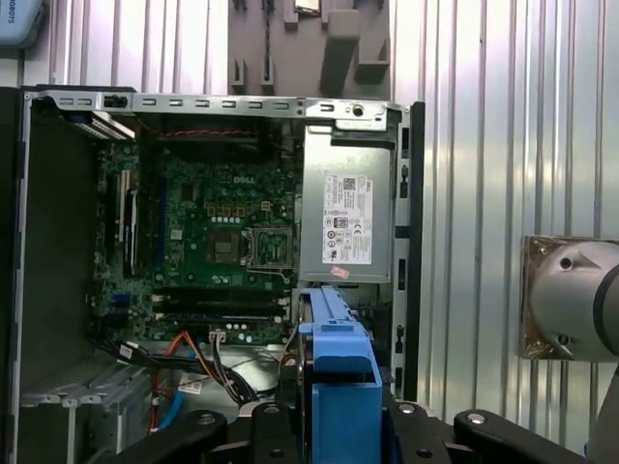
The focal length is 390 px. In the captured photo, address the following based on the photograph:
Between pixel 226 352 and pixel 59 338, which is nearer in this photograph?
pixel 59 338

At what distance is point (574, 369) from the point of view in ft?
1.64

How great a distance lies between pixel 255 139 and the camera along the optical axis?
0.33 metres

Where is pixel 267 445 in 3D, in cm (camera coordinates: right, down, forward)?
(-1.0, 5.0, 9.2)

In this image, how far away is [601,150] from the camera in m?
0.51

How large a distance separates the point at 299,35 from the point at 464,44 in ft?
0.72

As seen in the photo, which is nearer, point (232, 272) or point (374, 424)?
point (374, 424)

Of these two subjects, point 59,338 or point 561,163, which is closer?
point 59,338

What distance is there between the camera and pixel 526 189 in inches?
19.75

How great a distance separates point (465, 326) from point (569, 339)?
0.12 meters

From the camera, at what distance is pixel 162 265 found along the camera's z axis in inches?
18.46

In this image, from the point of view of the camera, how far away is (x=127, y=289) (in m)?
0.47

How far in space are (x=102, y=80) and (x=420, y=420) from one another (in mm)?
548

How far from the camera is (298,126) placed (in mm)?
342

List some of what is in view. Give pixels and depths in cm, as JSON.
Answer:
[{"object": "power supply", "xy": [347, 227], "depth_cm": 33.4}, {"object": "motherboard", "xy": [218, 243], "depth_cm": 47.0}]

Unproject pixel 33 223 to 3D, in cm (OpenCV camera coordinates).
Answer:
(-23.9, -1.1, 33.1)

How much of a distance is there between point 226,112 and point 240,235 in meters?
0.18

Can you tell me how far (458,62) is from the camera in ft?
1.65
